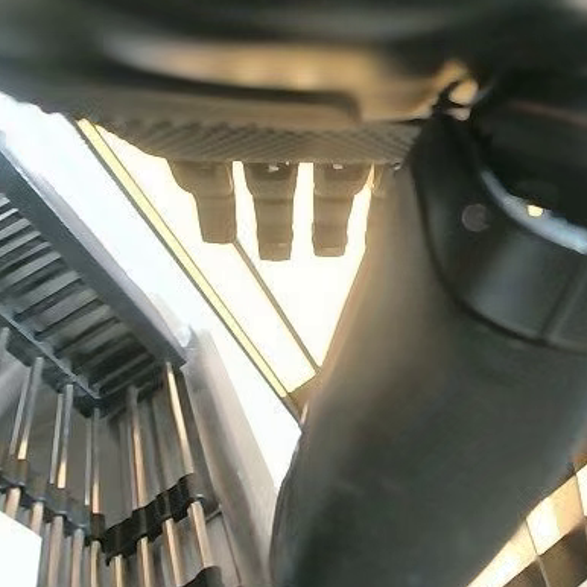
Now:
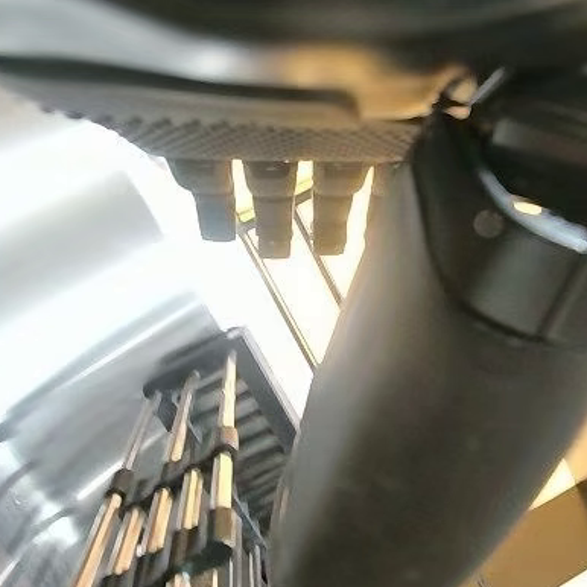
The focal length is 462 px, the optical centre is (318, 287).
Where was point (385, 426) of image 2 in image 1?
on the gripper
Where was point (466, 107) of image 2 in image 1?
on the gripper
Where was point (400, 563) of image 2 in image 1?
on the gripper
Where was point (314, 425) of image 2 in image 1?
on the gripper
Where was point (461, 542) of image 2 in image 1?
on the gripper
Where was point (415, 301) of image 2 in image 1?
on the gripper
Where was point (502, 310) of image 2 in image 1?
on the gripper
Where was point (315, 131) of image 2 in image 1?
on the gripper
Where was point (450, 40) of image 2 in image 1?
on the gripper
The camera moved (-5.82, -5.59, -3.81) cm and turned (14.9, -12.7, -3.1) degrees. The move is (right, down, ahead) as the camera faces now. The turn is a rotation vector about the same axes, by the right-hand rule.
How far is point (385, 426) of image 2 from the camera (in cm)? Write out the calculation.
Same point in image 1: it moves with the camera, so can't triangulate
Depth: about 7.1 cm
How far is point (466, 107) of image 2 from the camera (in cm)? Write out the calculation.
Same point in image 1: it moves with the camera, so can't triangulate
Depth: about 5.6 cm
